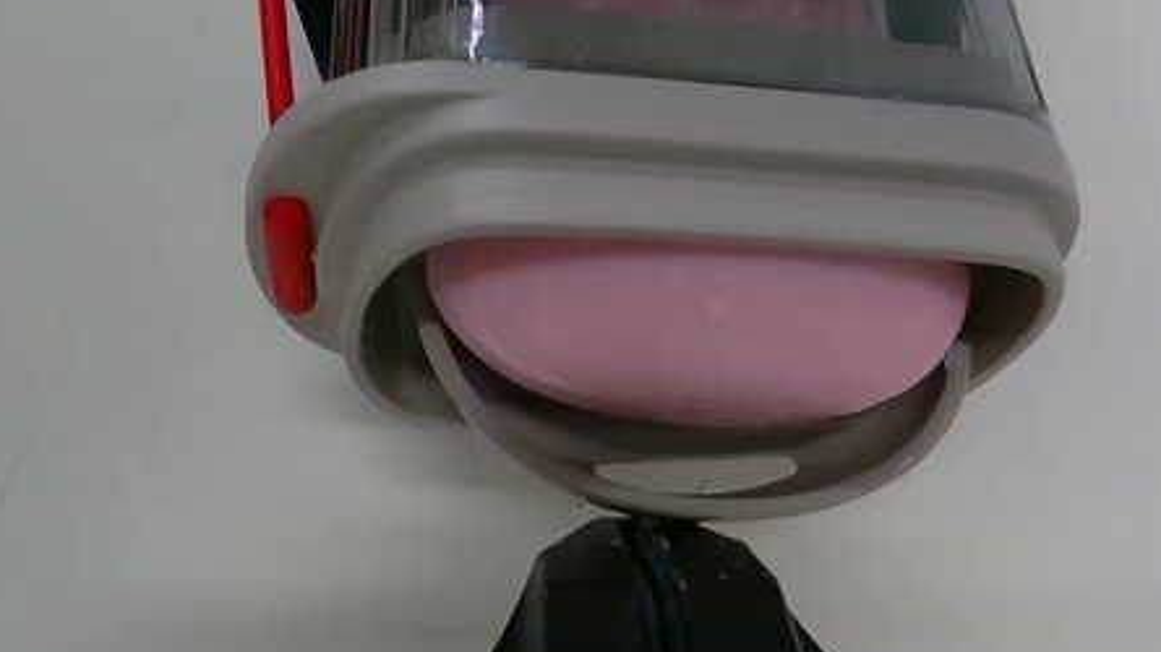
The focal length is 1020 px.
Q: What is the depth value of the pink soap bar seen at (663, 332) (m)? Answer in a sentence.
A: From the viewpoint of this photo, the pink soap bar seen at (663, 332) is 0.076 m away.
Q: How long is the pink soap bar seen at (663, 332) physically (m)? Answer in a sentence.
A: The overall length of the pink soap bar seen at (663, 332) works out to 0.039 m.
Q: Width across the pink soap bar seen at (663, 332), please. Give it in m. Answer in a sentence.
A: The breadth of the pink soap bar seen at (663, 332) is about 0.013 m.
